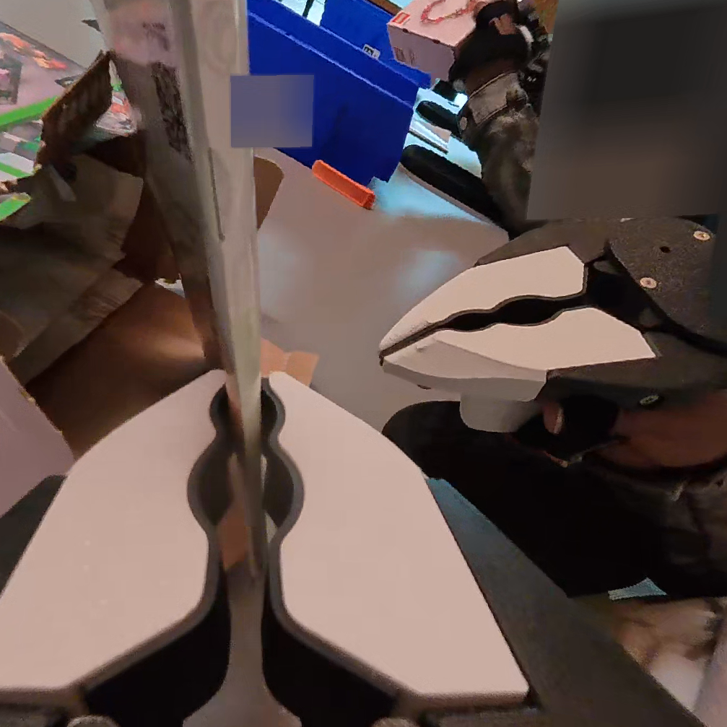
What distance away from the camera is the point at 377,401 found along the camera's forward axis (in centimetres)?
36.8

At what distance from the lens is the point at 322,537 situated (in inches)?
3.21

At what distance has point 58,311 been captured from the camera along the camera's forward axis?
0.225 meters

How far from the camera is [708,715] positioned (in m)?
0.265

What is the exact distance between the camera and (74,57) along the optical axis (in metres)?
0.575

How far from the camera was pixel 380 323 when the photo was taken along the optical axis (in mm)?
453

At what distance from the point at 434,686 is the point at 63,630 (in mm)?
43

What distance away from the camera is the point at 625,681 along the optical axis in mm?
69

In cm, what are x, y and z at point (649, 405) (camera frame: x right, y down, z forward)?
(9.8, 1.7, 23.0)

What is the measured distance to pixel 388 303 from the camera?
0.487 meters

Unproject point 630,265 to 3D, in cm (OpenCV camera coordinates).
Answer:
(9.8, -3.6, 25.5)

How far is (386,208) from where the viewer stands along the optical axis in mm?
675

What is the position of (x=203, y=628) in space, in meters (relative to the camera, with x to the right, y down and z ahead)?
(-0.020, 0.032, 0.065)
